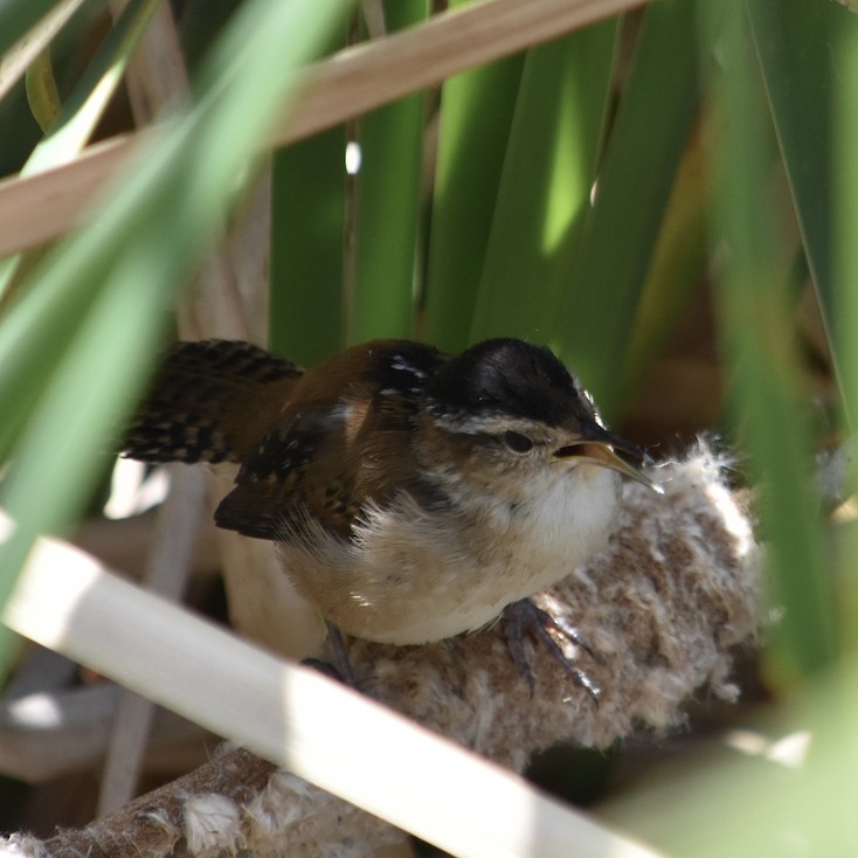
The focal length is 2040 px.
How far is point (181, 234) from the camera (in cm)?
23.9
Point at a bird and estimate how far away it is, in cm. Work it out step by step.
Pixel: (402, 477)
Endpoints: (137, 409), (608, 532)
Size in the image = √((608 − 137)² + (532 − 409)²) = 487 px
Physical size ≈ 9.5 cm
Distance = focal length × physical size / size in the image = 2040 × 9.5 / 487 = 39.8 cm
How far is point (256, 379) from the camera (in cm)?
43.2
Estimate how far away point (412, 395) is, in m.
0.402
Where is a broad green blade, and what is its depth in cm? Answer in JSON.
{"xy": [631, 202], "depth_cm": 37.5}
